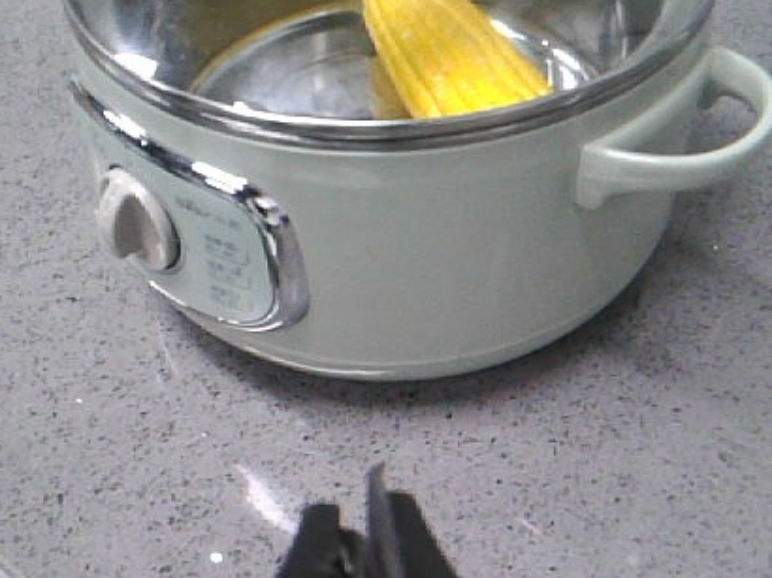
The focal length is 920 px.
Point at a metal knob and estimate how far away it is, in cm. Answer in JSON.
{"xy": [134, 221], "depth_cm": 32.4}
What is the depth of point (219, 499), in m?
0.350
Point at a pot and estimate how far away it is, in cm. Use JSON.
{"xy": [339, 240], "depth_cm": 29.5}
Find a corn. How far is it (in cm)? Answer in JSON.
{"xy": [449, 64], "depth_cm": 36.4}
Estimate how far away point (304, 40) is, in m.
0.455
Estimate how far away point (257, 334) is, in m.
0.343
